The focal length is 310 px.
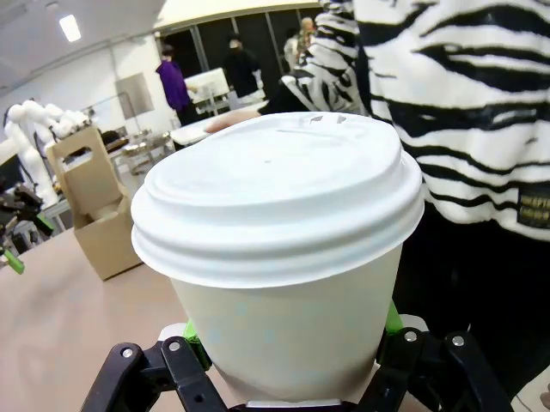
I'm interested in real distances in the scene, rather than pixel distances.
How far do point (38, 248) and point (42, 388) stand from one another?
563mm

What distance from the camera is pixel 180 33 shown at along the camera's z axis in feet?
16.643

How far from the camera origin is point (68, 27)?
287.6cm

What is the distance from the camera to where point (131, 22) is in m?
3.957

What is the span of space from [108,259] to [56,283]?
0.164 meters

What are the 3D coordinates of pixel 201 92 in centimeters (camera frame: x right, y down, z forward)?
(-108.2, -177.0, 426.9)

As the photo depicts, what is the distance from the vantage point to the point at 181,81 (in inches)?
141.03

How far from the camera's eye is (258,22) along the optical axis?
553.1 cm

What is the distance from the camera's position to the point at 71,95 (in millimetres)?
4511

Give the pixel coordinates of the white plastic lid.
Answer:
[275, 190]

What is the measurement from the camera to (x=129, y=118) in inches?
199.44

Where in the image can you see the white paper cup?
(284,293)

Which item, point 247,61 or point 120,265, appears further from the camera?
point 247,61

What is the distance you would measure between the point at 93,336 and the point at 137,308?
0.071 meters

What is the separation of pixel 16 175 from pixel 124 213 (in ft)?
8.977

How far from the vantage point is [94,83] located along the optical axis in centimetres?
465.0

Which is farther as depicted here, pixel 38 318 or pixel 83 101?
pixel 83 101

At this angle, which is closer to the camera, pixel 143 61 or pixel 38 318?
pixel 38 318

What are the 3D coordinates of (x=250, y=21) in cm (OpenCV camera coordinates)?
(-49.8, -384.6, 546.6)
